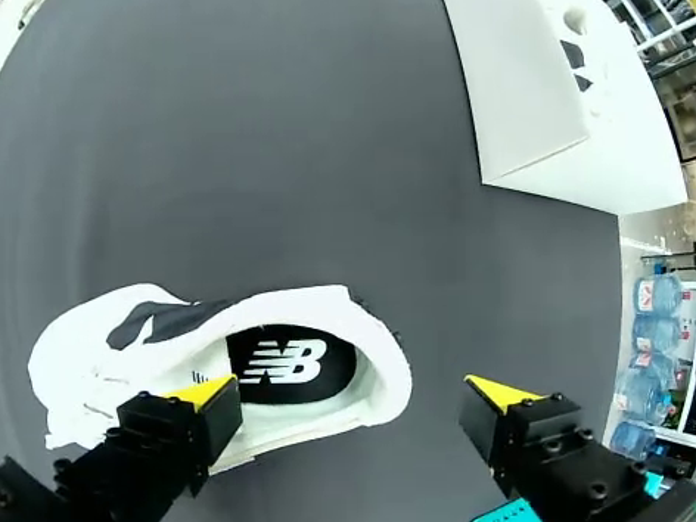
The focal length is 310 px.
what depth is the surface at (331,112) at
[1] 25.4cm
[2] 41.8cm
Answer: 1
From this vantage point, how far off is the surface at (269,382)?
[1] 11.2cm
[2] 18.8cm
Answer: 2
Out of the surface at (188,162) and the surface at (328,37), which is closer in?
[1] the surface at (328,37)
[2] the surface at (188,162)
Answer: 2
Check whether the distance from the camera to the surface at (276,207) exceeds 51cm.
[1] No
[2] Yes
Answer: 1
